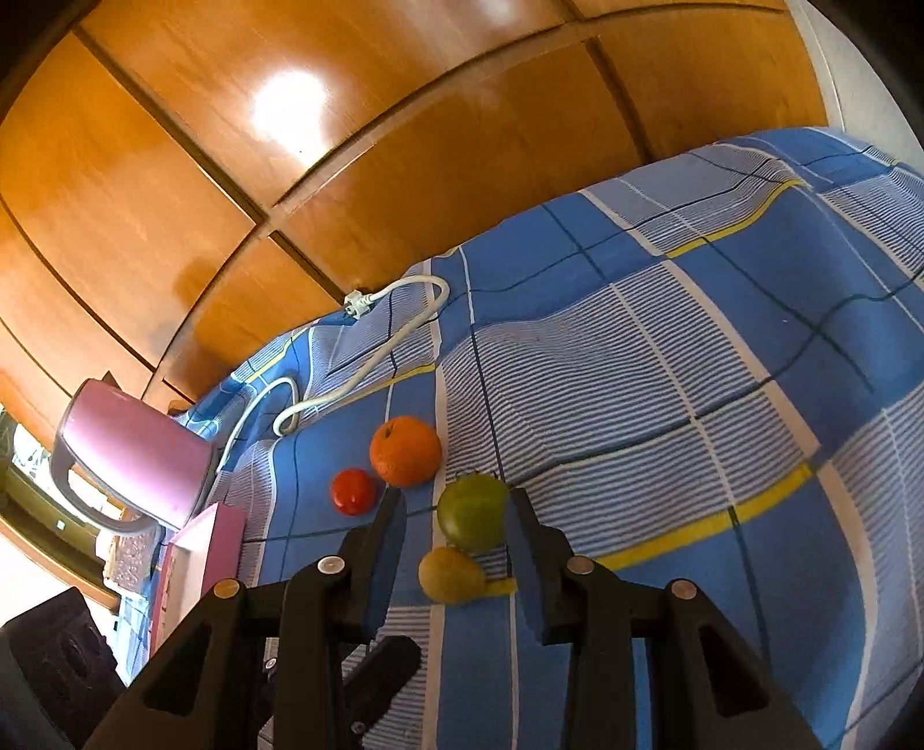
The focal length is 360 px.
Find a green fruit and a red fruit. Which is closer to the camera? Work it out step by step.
Green fruit: pixel (469, 509), depth ≈ 13.7 cm
Red fruit: pixel (354, 490), depth ≈ 19.7 cm
Comparison: 13.7 < 19.7
Closer to the camera: green fruit
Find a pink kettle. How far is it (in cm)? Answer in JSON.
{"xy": [168, 469], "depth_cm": 33.8}
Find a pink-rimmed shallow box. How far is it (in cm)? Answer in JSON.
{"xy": [194, 561], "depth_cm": 30.2}
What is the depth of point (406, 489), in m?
0.198
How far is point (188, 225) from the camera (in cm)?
30.2
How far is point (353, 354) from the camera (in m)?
0.311
